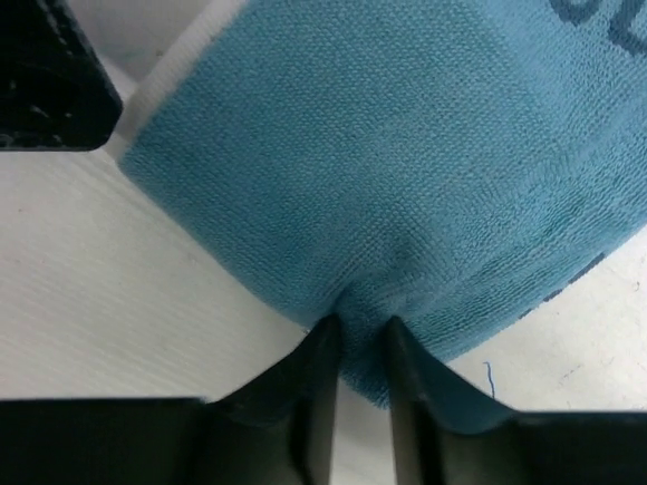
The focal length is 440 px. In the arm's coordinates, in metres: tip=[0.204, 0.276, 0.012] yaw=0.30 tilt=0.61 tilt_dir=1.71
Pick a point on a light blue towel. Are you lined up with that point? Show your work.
Light blue towel: pixel (425, 162)
Spot straight below the gripper: (361, 327)
Gap right in the image ≈ 0.015 m
Gap up in the image ≈ 0.055 m
Image right, in the arm's axes = (cos(yaw), sin(yaw)) = (cos(0.30), sin(0.30)) = (0.955, 0.296)
Image up, in the arm's axes = (-sin(yaw), cos(yaw)) = (-0.296, 0.955)
Move = gap right * image right + gap up * image up = 0.015 * (0.955, 0.296) + 0.055 * (-0.296, 0.955) = (-0.002, 0.057) m
New position = tip + move = (0.204, 0.276) + (-0.002, 0.057) = (0.202, 0.333) m
Distance to move = sqrt((-0.002)^2 + 0.057^2) = 0.057 m
Lined up (within 0.02 m)? 0.057 >= 0.02, so no
